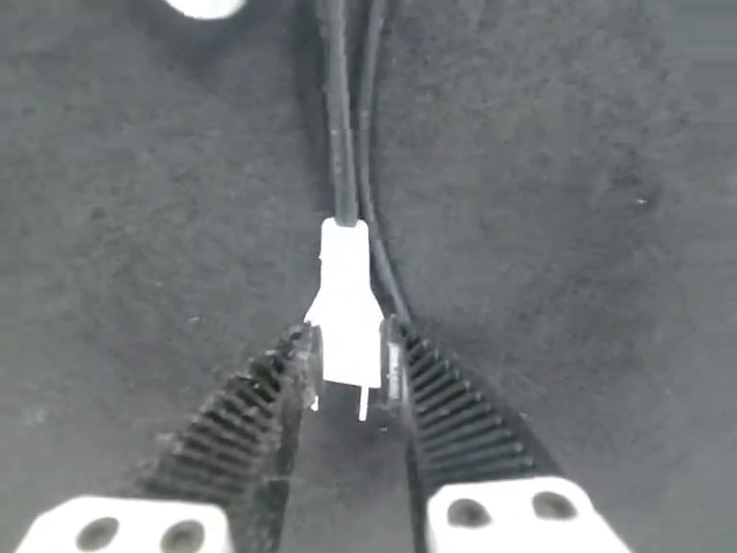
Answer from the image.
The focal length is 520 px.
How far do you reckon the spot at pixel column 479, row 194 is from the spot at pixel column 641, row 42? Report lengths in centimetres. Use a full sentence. The distance of the spot at pixel column 479, row 194 from the spot at pixel column 641, row 42 is about 4 centimetres.
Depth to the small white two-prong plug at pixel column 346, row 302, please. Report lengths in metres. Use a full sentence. The distance between the lens and the small white two-prong plug at pixel column 346, row 302 is 0.12 metres.
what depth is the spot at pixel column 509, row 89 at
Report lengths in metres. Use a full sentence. From the viewpoint of this photo, the spot at pixel column 509, row 89 is 0.11 metres away.
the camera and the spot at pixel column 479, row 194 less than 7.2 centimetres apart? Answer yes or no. no
